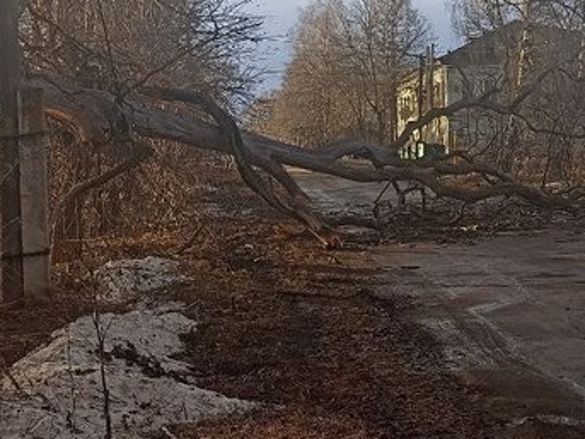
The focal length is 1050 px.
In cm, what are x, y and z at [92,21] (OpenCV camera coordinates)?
(-281, -279, 1457)

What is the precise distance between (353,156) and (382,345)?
9.17 meters

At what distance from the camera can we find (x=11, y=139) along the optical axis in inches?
351

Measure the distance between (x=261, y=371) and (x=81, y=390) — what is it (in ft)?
5.73

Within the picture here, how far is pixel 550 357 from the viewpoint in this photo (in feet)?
27.1

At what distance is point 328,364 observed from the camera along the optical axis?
8043mm

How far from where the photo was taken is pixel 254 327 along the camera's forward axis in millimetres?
9413

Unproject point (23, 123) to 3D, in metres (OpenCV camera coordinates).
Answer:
(-2.34, -0.83, 9.07)

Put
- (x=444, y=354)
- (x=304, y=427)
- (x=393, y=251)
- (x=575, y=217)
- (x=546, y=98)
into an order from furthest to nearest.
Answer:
1. (x=546, y=98)
2. (x=575, y=217)
3. (x=393, y=251)
4. (x=444, y=354)
5. (x=304, y=427)

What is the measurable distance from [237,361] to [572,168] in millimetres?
21058

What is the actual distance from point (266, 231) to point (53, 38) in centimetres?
602

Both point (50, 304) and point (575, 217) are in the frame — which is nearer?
point (50, 304)

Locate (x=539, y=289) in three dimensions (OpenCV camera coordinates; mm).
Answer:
(2818, 785, 11985)

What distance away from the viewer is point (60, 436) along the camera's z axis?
5524 millimetres

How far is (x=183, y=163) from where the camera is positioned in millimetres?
17533

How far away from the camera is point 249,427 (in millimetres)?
5976

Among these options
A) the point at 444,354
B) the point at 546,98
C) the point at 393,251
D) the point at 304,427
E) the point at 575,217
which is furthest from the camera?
the point at 546,98

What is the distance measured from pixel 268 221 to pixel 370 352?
11.4 metres

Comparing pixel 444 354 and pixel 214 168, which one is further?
pixel 214 168

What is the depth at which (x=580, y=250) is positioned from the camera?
52.9ft

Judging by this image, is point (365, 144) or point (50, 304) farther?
point (365, 144)

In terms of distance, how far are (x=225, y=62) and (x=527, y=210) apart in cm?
727

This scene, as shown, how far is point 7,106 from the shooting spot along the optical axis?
8.84 m
